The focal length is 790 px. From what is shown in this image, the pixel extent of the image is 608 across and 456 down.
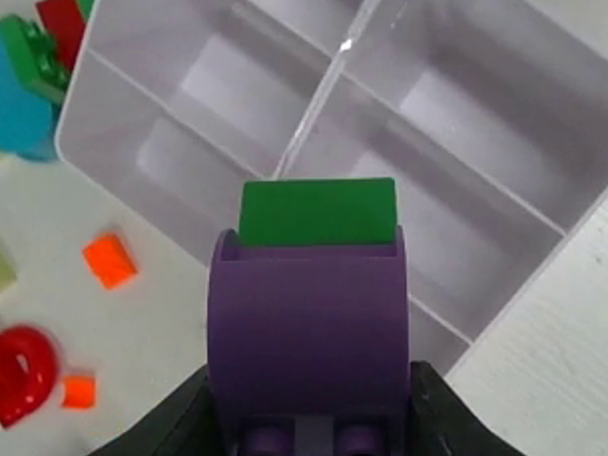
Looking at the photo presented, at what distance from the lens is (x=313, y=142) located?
0.965 feet

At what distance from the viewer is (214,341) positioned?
0.412 feet

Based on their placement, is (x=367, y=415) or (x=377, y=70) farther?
(x=377, y=70)

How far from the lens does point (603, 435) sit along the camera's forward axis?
1.163 feet

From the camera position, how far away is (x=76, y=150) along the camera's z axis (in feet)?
1.156

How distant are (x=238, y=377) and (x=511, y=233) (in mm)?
257

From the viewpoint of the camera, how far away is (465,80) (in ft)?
1.202

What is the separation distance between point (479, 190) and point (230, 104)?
129mm

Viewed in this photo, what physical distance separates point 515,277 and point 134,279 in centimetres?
19.5

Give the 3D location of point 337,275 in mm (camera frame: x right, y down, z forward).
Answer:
(6, 8, 127)

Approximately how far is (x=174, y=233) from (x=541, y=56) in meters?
0.182

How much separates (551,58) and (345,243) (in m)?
0.148

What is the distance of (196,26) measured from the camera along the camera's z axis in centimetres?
37.8

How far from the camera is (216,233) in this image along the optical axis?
1.298 ft

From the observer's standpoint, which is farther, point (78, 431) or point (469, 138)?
point (78, 431)

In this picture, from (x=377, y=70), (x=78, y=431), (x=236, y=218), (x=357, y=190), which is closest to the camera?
(x=357, y=190)

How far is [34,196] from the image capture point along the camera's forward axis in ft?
1.391

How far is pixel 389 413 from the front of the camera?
12.7 cm

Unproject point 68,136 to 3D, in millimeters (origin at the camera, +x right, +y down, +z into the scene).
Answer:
(-99, -38, 343)

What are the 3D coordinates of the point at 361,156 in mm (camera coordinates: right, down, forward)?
(28, -34, 376)

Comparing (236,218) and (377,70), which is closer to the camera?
(377,70)

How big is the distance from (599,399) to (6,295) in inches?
12.12

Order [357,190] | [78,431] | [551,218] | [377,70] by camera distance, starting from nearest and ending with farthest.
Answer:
[357,190]
[377,70]
[551,218]
[78,431]
